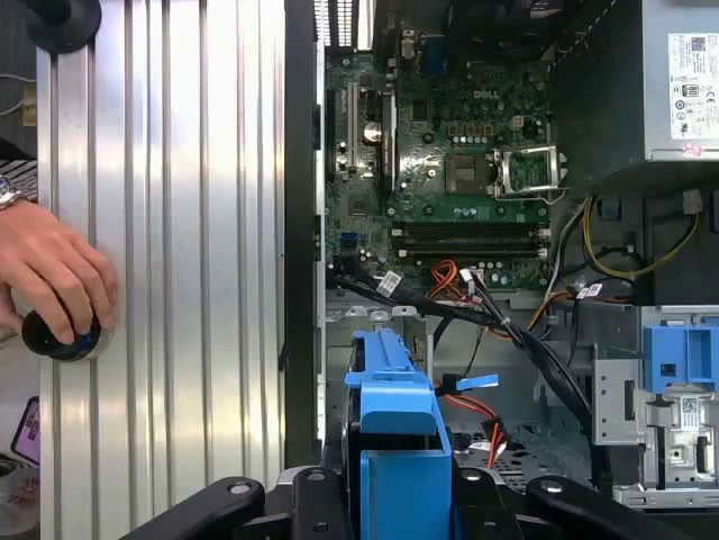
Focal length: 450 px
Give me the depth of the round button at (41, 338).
0.416 m.
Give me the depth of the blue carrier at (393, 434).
0.114 m.
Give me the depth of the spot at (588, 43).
0.395 m.
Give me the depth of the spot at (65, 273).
0.404 m.
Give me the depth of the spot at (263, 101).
0.476 m.
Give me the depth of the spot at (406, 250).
0.440 m.
